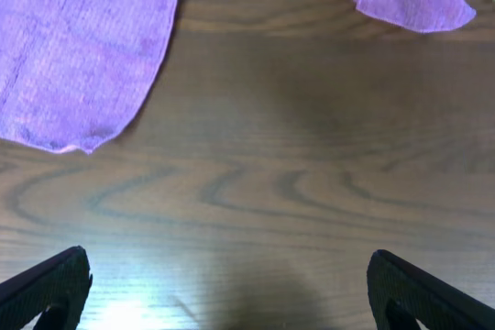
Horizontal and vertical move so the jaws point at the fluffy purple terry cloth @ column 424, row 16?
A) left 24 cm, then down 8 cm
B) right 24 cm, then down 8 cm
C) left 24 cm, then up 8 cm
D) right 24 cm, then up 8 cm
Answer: D)
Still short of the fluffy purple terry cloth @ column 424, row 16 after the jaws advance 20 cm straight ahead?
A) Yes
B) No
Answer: A)
